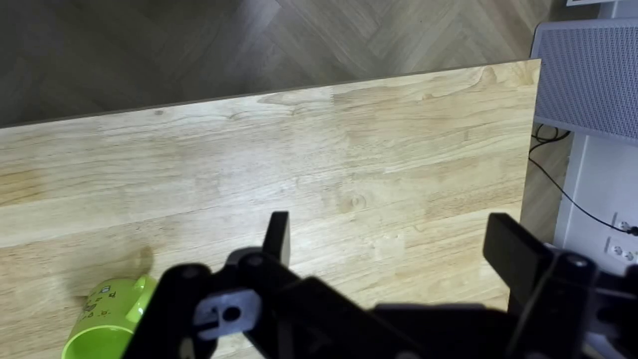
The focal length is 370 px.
Query: For this image, is the camera closer to the spot at (33, 54) or not, when compared with the spot at (288, 99)?
Result: No
Query: Estimate depth: the spot at (257, 266). In millimetres, please. No need to be exact.
Result: 112 mm or so.
Query: Depth-wise, which is further back, the spot at (551, 230) or the spot at (247, 14)?
Result: The spot at (551, 230) is farther.
Query: Need depth of the spot at (481, 123) from the camera. In millimetres, please. No need to be exact.
Result: 576 mm.
